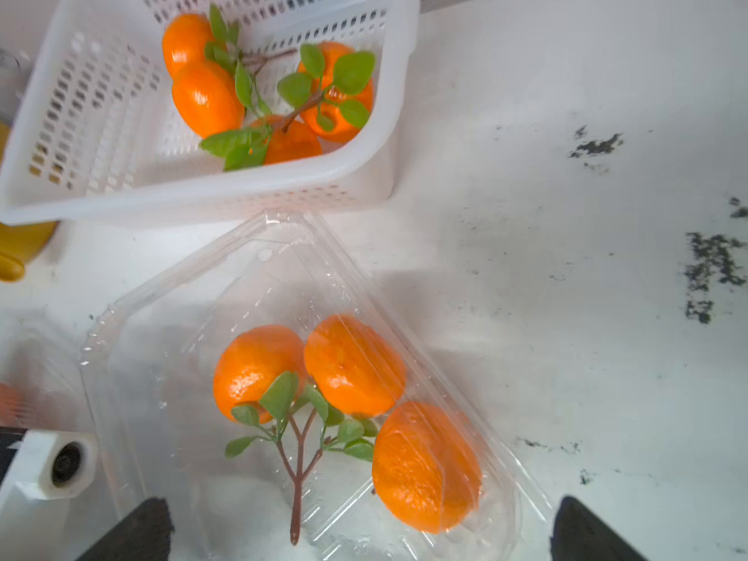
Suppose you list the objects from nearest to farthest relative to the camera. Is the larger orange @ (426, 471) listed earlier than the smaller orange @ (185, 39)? yes
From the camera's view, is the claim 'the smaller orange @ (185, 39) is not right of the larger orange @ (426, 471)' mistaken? no
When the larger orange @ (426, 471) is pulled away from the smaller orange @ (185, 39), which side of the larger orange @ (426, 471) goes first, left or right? right
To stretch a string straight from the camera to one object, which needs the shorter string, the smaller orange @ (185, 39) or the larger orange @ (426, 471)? the larger orange
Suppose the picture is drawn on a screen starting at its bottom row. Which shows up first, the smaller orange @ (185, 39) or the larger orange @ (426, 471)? the larger orange
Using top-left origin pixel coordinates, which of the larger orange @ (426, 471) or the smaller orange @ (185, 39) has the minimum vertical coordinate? the smaller orange
